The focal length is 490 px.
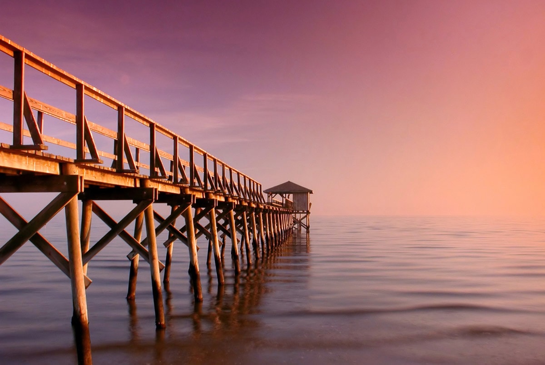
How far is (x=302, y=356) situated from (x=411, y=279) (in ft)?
33.6

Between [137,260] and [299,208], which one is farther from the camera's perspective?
[299,208]

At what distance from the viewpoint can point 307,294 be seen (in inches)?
537

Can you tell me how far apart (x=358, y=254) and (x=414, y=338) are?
18339mm

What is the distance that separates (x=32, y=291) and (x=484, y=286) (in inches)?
550

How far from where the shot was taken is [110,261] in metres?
23.2

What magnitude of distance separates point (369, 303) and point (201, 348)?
5.74m

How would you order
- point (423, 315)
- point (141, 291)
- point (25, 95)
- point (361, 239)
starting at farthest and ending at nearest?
point (361, 239), point (141, 291), point (423, 315), point (25, 95)

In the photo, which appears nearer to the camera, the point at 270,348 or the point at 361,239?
the point at 270,348

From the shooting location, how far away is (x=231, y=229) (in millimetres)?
16859

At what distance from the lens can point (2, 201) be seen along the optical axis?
604 centimetres

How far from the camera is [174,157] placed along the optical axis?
10.6 meters

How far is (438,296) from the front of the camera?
13.8 metres

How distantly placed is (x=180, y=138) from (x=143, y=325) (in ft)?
13.4

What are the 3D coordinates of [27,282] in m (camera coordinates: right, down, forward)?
(-8.13, 3.32, 16.22)

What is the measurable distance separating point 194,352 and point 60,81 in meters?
4.62

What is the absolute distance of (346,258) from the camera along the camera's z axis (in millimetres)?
24234

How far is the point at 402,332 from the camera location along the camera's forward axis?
9578 mm

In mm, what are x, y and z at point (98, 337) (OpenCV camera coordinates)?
(-3183, 2833, 8977)

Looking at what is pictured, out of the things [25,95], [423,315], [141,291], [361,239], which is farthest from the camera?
[361,239]

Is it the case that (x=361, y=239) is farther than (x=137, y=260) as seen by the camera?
Yes

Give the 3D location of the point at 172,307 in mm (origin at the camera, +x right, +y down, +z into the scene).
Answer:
(-2367, 2946, 11578)

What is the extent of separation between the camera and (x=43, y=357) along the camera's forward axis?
7.79 m
